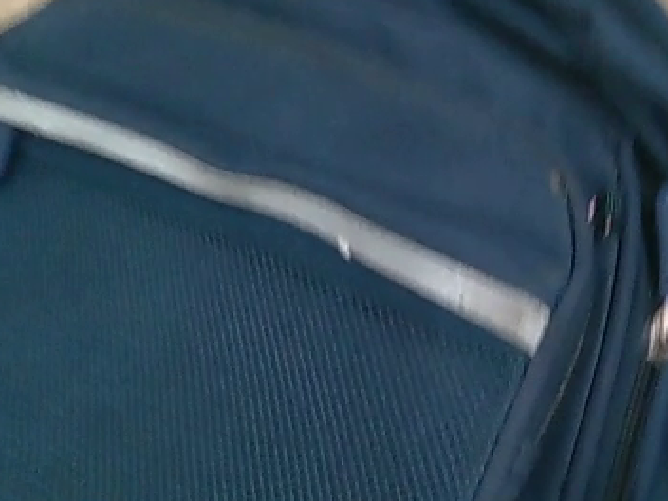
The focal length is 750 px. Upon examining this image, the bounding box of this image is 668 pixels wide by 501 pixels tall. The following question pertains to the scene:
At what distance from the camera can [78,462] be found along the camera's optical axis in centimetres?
20.1

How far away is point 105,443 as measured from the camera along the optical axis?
20.0cm

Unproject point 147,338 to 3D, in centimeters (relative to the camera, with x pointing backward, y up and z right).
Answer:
(-20.8, -2.4, -5.0)

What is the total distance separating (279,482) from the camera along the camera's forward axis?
0.582 ft

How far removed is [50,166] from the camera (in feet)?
0.809

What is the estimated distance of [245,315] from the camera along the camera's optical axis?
200 mm

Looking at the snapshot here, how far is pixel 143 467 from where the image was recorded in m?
0.193

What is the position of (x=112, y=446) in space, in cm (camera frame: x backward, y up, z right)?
(-19.9, -5.1, -5.7)

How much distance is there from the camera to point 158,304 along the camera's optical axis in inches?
8.34

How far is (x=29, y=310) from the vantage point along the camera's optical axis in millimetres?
227

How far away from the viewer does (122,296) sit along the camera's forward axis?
8.56 inches
